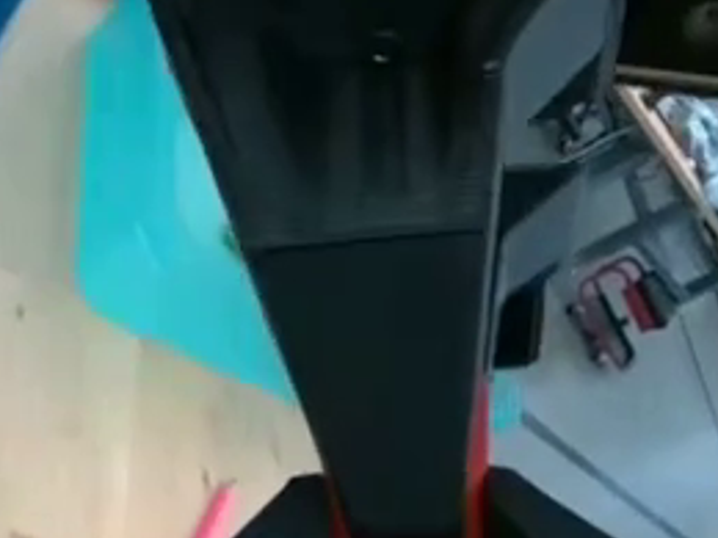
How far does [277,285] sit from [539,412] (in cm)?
311.3

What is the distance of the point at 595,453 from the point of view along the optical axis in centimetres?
335.4

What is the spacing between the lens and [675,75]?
173 mm

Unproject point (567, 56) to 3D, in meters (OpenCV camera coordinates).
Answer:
(0.027, -0.027, 0.121)

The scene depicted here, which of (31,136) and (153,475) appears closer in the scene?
(153,475)

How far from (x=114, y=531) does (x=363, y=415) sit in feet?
0.805

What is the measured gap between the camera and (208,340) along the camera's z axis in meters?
0.378

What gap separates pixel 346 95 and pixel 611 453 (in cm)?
362.9

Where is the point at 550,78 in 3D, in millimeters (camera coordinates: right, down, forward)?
(25, -25, 121)

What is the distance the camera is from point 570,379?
351.9 centimetres

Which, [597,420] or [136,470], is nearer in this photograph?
[136,470]

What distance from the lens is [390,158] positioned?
0.356 ft

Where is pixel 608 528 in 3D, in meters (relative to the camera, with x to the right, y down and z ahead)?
(0.882, 0.921, 3.143)

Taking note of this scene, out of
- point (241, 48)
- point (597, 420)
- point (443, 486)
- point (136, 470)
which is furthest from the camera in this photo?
point (597, 420)

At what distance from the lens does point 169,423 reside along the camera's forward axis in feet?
1.180

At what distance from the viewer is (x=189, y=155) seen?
1.218 feet

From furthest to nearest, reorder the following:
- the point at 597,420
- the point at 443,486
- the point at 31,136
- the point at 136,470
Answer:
the point at 597,420, the point at 31,136, the point at 136,470, the point at 443,486

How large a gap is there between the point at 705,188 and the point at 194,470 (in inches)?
109.94

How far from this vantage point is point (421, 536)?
0.297 feet

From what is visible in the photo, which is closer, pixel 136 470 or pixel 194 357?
pixel 136 470

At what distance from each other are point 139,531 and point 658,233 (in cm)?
388.0

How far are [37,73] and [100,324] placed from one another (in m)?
0.122

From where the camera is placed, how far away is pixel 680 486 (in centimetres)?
402.3
